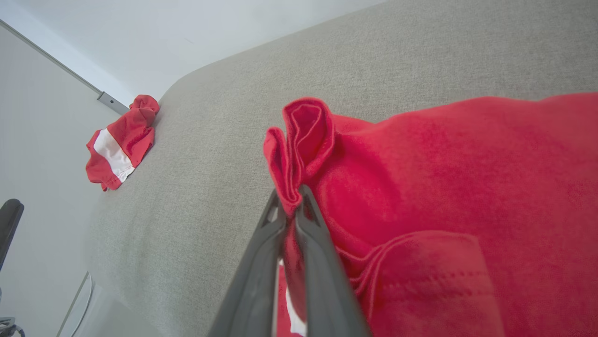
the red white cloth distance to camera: 42.8 centimeters
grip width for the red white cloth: 8.7 centimeters
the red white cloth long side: 21.5 centimeters
